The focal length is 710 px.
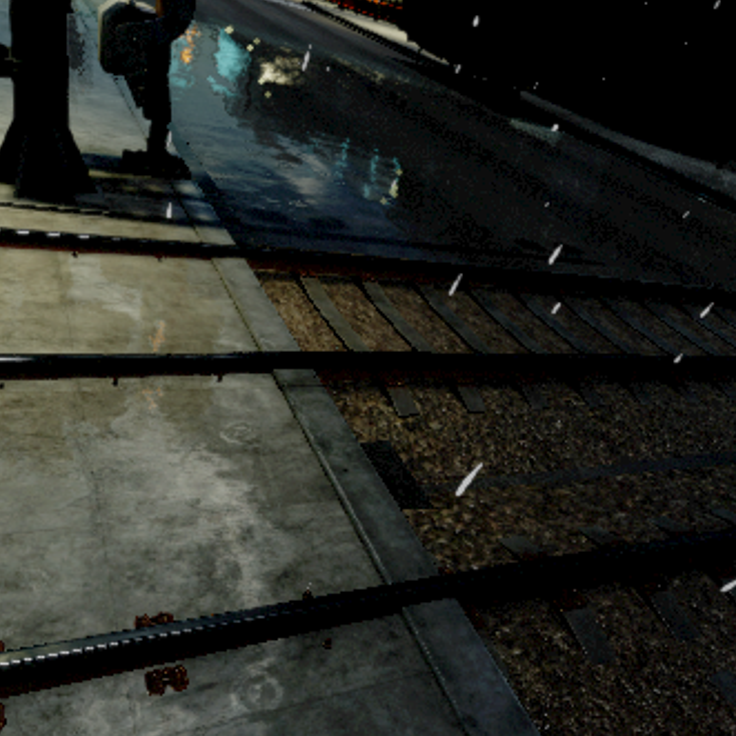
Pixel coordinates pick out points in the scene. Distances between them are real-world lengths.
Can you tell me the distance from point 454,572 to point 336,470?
3.18 ft

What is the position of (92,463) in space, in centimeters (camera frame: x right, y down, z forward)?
(-147, 54, 405)

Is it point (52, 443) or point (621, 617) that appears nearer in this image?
point (621, 617)

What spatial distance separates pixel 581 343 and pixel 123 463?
5086mm

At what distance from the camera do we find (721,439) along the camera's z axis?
6.44m

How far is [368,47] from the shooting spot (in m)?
34.6

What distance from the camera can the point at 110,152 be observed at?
9287mm

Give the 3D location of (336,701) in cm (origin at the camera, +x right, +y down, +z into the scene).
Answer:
(-12, 142, 295)

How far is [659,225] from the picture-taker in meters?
14.9

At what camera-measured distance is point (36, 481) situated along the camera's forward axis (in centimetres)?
384

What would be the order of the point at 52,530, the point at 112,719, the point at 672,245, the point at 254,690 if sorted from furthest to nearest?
the point at 672,245 → the point at 52,530 → the point at 254,690 → the point at 112,719

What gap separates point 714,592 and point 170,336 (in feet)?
13.8

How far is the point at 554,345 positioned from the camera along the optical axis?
7.39 m

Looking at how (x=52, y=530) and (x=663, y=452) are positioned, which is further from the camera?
(x=663, y=452)

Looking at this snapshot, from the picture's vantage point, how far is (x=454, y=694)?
3.04 metres

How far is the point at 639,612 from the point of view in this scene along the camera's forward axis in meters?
3.91

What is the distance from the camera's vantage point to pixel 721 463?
19.9 ft

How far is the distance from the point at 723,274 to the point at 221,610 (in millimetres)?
11895

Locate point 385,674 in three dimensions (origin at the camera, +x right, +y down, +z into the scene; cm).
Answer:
(9, 139, 311)

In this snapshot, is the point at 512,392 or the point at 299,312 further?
the point at 299,312

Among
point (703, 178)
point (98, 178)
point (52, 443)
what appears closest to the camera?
point (52, 443)

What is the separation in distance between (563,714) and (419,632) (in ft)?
2.61

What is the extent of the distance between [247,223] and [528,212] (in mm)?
6058
